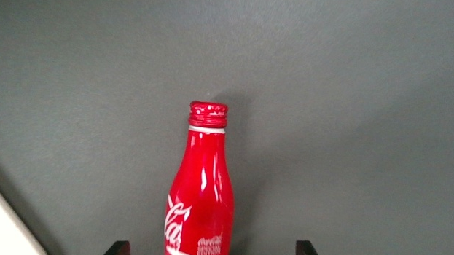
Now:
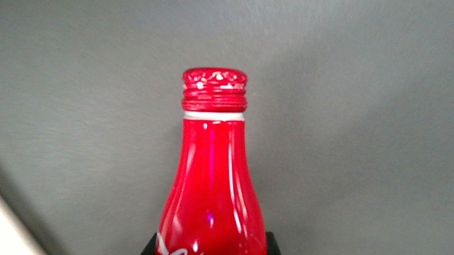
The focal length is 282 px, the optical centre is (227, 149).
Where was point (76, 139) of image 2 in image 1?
[52, 136]
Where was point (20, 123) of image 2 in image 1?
[4, 123]
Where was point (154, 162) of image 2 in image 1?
[121, 155]
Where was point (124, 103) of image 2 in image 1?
[93, 104]
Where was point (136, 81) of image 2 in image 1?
[103, 84]
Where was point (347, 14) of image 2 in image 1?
[286, 19]
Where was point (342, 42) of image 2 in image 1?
[283, 44]
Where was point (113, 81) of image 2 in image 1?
[83, 84]
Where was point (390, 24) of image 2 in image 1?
[325, 27]
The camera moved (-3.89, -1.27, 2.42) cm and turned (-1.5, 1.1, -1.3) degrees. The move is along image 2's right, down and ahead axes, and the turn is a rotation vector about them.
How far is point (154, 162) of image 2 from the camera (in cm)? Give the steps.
In image 1: (121, 155)
Lens distortion: small
With the camera's turn undone = (121, 155) rotated by (1.5, -1.1, 1.3) degrees = (115, 145)
Disparity in x = 115 − 154 = -39 px
Pixels from centre = 115 − 227 = -112 px
Depth = (focal length × move right − pixels from centre × move ahead) / disparity = (282 × (-3.89) − (-112) × 2.42) / (-39) = (-1096.98 − (-271.04)) / (-39) = -825.94 / (-39) = 21.2 cm
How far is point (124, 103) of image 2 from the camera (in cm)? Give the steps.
In image 1: (93, 104)
Lens distortion: small
With the camera's turn undone = (93, 104) rotated by (1.5, -1.1, 1.3) degrees = (87, 93)
Disparity in x = 87 − 124 = -37 px
Pixels from centre = 87 − 227 = -140 px
Depth = (focal length × move right − pixels from centre × move ahead) / disparity = (282 × (-3.89) − (-140) × 2.42) / (-37) = (-1096.98 − (-338.8)) / (-37) = -758.18 / (-37) = 20.5 cm
